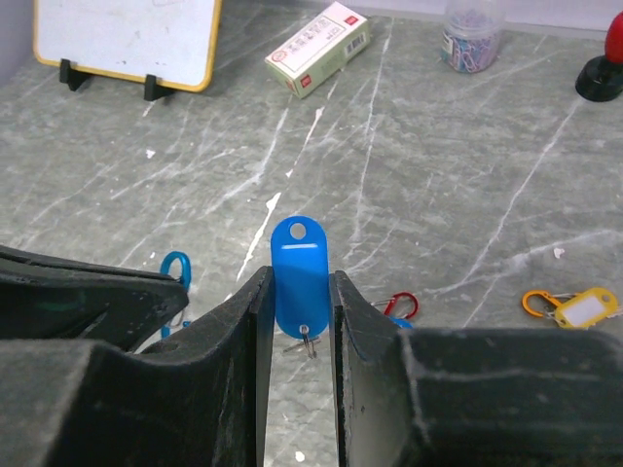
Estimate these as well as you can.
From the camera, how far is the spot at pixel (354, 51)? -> 44.7 cm
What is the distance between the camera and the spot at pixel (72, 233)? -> 42.7 cm
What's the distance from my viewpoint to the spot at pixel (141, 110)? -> 49.0 cm
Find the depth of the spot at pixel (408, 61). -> 43.7 cm
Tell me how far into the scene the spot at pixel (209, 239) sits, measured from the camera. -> 38.9 cm
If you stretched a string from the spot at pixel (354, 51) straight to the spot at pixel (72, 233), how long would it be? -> 38.5 cm
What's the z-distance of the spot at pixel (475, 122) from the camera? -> 38.7 cm
